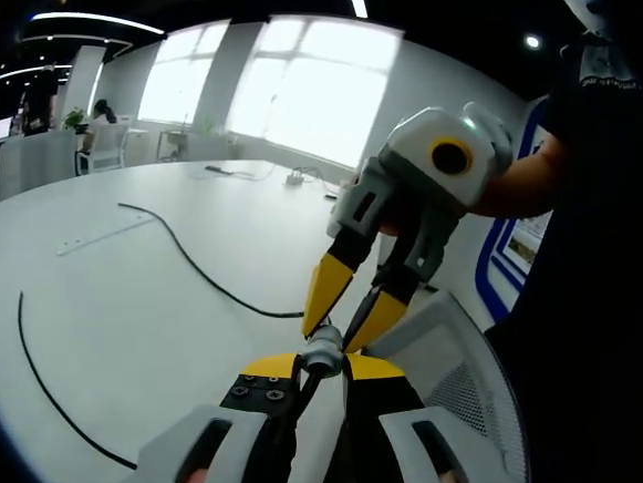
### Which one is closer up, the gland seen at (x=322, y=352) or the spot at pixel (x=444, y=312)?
The gland seen at (x=322, y=352)

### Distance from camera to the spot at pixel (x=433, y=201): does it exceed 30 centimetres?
No

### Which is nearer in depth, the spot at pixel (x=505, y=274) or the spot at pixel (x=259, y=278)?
The spot at pixel (x=259, y=278)

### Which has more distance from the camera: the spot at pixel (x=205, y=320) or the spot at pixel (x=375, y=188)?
The spot at pixel (x=205, y=320)

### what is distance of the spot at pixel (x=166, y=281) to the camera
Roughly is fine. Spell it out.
Thirty-four centimetres

